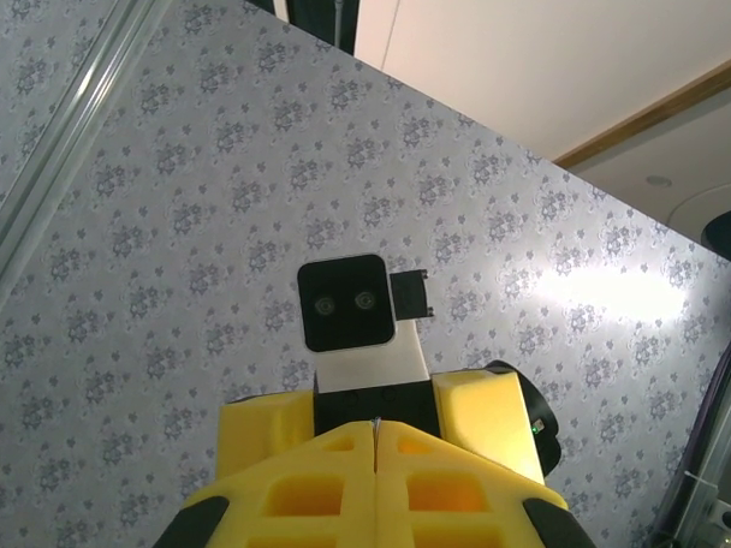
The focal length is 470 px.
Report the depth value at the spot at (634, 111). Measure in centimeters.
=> About 258.5 cm
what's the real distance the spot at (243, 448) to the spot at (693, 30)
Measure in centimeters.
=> About 256.9 cm
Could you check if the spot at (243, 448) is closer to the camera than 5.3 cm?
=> No
